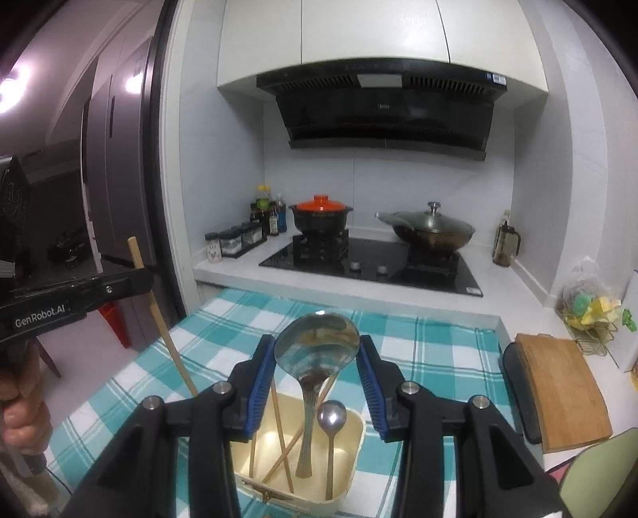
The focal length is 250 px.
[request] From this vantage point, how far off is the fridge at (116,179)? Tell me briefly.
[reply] About 78.8 centimetres.
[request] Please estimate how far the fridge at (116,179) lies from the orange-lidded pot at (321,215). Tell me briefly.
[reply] Around 97.3 centimetres.
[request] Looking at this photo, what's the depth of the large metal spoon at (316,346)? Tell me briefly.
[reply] Looks like 10.3 centimetres.
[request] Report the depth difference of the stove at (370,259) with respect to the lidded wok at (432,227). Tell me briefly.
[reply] Looks like 18.1 centimetres.
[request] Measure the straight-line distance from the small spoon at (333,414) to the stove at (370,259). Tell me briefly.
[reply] Best guess: 68.0 centimetres.
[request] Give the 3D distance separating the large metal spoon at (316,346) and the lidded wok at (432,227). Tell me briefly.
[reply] Close to 71.6 centimetres.
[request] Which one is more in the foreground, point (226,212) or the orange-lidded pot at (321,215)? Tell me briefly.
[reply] The orange-lidded pot at (321,215).
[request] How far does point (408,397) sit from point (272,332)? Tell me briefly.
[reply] Approximately 55.2 centimetres.
